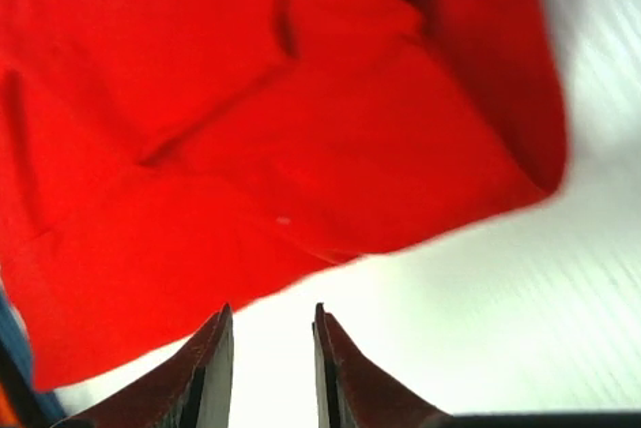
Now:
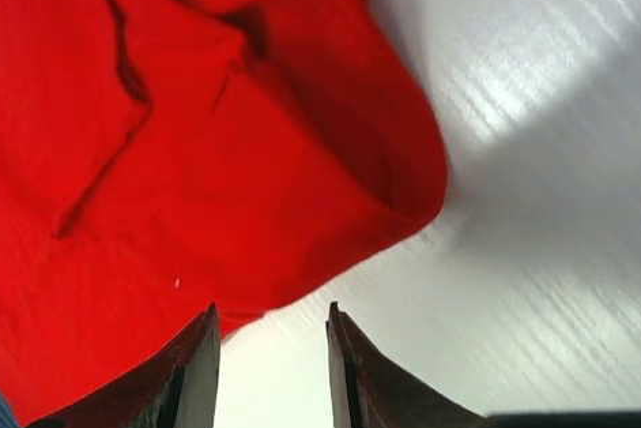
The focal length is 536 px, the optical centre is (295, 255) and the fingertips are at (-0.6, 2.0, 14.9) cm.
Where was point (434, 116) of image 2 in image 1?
[571, 105]
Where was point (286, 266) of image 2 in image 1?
[411, 217]
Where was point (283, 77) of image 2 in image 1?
[446, 55]
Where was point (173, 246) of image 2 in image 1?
[284, 188]
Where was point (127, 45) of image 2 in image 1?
[286, 1]
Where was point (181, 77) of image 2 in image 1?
[338, 37]
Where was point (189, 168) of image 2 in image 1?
[326, 120]
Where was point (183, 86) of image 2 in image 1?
[337, 46]
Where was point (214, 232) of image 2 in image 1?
[338, 180]
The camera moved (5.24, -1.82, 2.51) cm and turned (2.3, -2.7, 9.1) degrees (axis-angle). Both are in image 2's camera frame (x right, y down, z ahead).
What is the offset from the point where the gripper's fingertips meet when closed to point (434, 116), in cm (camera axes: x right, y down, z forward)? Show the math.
Same point in image 1: (571, 105)
Lens distortion: small
Corrected for the turn = (571, 105) rotated by (-2.3, 2.7, -9.1) degrees = (574, 80)
Parallax in x = 574 - 434 = 140 px
Pixels from centre = 574 - 295 = 279 px
Depth = (focal length * move right - pixels from centre * move ahead) / parallax = (536 * 5.24 - 279 * 2.51) / 140 = (2808.64 - 700.29) / 140 = 2108.35 / 140 = 15.1 cm
Right of the camera = (x - centre x) * depth / focal length = (434 - 295) * 15.1 / 536 = 3.9 cm
Down from the camera = (y - centre y) * depth / focal length = (116 - 255) * 15.1 / 536 = -3.9 cm
From the fingertips = (right, down, depth) - fingertips = (3.9, -3.9, 15.1) - (-0.6, 2.0, 14.9) = (4.5, -5.9, 0.2) cm
Between the fingers? no
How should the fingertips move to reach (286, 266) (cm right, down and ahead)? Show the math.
Same point in image 1: (411, 217)
Lens distortion: small
Corrected for the turn = (411, 217) rotated by (-2.3, 2.7, -9.1) degrees = (431, 218)
Parallax in x = 431 - 286 = 145 px
Pixels from centre = 431 - 295 = 136 px
Depth = (focal length * move right - pixels from centre * move ahead) / parallax = (536 * 5.24 - 136 * 2.51) / 145 = (2808.64 - 341.36) / 145 = 2467.28 / 145 = 17.0 cm
Right of the camera = (x - centre x) * depth / focal length = (286 - 295) * 17.0 / 536 = -0.3 cm
Down from the camera = (y - centre y) * depth / focal length = (266 - 255) * 17.0 / 536 = 0.3 cm
From the fingertips = (right, down, depth) - fingertips = (-0.3, 0.3, 17.0) - (-0.6, 2.0, 14.9) = (0.3, -1.7, 2.1) cm
Between the fingers? no
